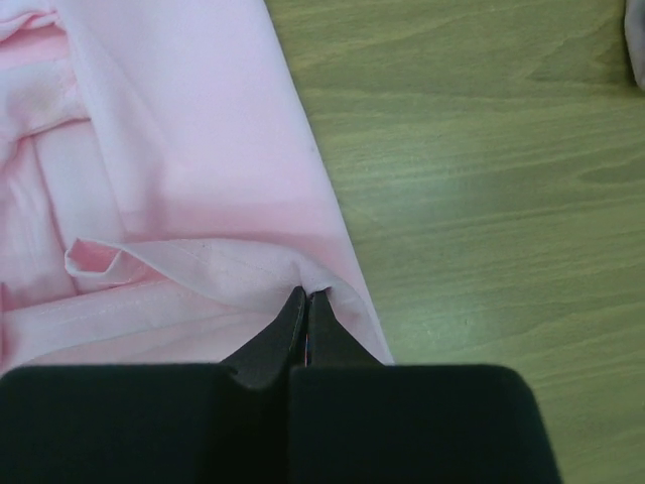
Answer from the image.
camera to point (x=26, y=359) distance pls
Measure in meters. 0.18 m
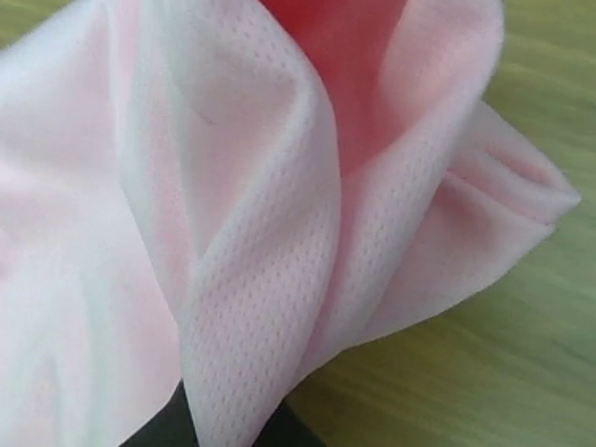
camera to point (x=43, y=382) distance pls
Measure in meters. 0.23 m
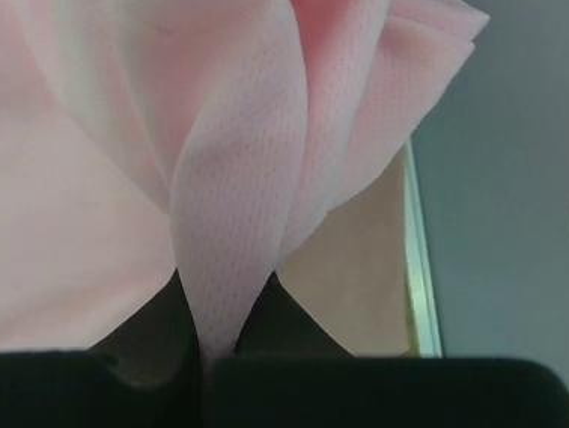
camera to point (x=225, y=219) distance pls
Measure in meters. 0.10 m
